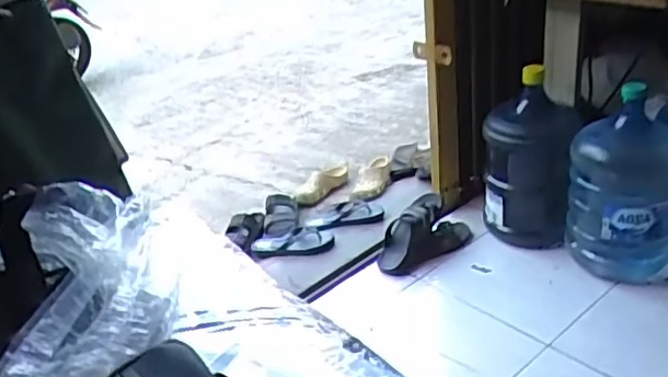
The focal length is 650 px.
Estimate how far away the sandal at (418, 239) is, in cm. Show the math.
Opposite edges: (377, 265), (442, 203)
Actual size ≈ 25.5 cm
Size in pixels = √((442 − 377)² + (265 − 203)²) = 90 px
Distance from the camera = focal length × actual size ÷ size in pixels = 650 × 25.5 ÷ 90 = 184.2 cm
